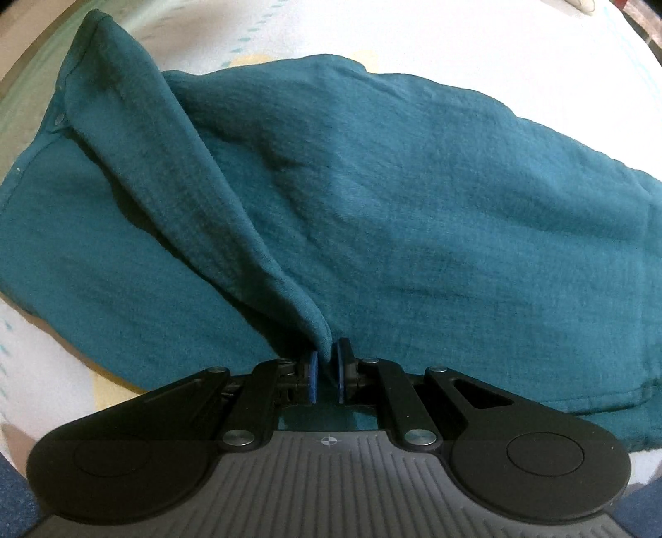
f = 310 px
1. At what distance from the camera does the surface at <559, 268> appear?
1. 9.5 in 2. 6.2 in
2
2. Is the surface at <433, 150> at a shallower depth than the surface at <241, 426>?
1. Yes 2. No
2
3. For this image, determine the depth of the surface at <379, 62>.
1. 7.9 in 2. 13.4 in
1
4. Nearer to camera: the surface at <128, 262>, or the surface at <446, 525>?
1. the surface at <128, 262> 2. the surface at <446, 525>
2
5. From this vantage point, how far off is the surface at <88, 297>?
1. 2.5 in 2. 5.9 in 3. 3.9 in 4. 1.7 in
2
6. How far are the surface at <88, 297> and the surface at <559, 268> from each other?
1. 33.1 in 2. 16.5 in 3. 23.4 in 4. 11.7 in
4
